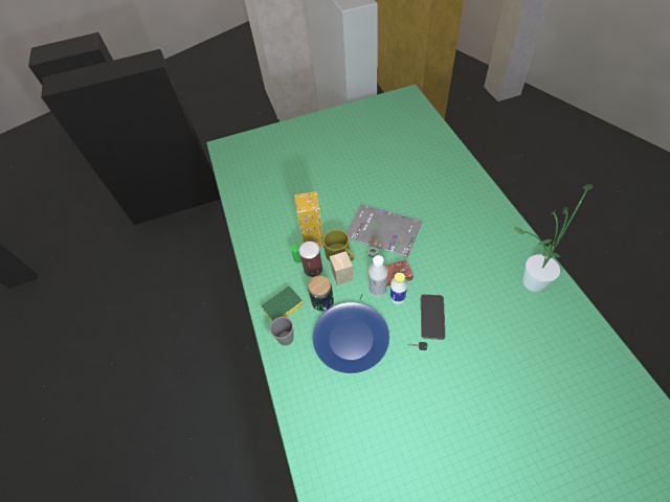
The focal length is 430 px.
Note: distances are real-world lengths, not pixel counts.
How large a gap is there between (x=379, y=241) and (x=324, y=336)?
0.399m

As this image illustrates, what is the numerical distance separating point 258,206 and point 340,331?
617 millimetres

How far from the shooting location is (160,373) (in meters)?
2.203

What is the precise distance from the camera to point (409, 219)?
1541 mm

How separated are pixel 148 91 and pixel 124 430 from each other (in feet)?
5.499

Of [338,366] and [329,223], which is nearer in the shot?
[338,366]

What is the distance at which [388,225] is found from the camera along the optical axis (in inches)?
60.29

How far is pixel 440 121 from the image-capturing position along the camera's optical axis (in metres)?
1.852

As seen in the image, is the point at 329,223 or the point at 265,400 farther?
the point at 265,400

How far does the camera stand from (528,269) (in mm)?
1297

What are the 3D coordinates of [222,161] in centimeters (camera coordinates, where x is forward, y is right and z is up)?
(180.7, -47.6, 37.9)

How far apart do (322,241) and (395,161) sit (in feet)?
1.649

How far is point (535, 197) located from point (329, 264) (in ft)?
5.977

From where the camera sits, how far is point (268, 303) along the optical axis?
1.352m

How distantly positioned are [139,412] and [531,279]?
188.4cm

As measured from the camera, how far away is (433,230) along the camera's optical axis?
59.69 inches

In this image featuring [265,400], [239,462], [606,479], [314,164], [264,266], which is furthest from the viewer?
[265,400]

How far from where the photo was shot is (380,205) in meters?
1.602

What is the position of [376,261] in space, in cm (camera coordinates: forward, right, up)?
(124.9, 12.1, -3.2)

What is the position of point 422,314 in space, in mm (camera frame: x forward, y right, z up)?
(1323, 271, -196)

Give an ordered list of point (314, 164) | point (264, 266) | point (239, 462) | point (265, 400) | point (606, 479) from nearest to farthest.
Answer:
point (606, 479), point (264, 266), point (314, 164), point (239, 462), point (265, 400)

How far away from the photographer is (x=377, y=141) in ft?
5.932

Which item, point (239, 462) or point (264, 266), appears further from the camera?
point (239, 462)
